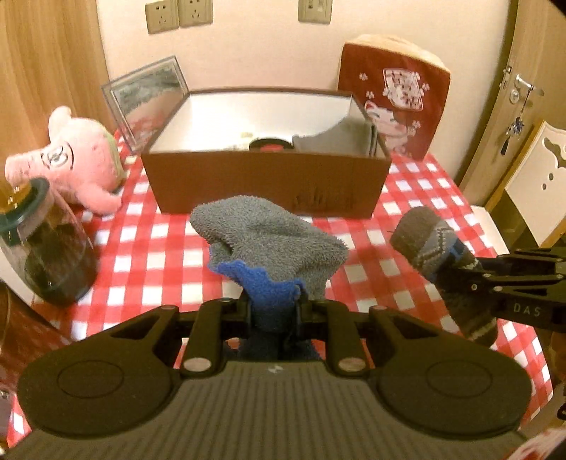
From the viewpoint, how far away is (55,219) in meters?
0.238

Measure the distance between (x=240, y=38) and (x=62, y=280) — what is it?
2.096 feet

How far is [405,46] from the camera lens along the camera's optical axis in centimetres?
42.6

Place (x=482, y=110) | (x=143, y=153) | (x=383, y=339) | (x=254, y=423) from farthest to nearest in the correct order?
(x=482, y=110), (x=143, y=153), (x=383, y=339), (x=254, y=423)

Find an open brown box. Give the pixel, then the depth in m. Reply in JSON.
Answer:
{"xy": [265, 180], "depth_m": 0.349}

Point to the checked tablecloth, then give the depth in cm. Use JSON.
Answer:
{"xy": [156, 248], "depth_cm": 35.8}

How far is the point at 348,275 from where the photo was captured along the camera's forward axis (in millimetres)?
336

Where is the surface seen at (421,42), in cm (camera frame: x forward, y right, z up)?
(54.9, 43.4, 53.7)

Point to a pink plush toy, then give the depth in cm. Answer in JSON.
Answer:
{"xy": [74, 156], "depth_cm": 31.7}

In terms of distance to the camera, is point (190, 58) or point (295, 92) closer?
point (295, 92)

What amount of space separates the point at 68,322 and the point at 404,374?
39.8 cm

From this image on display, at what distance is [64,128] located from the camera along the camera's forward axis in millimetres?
325

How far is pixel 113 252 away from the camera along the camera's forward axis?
0.349 m

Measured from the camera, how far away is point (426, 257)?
0.610ft

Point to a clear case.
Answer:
[145,96]

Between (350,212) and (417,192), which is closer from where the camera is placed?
(350,212)

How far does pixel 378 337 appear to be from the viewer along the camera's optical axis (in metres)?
0.080

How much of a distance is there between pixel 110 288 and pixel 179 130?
1.002 ft

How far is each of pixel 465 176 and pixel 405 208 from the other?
733 mm

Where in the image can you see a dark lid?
(39, 196)

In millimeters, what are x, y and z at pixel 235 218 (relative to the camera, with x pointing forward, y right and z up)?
(139, -21, 3)

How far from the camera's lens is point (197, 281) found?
0.328 metres

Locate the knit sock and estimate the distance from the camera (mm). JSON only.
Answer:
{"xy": [432, 244], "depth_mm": 186}
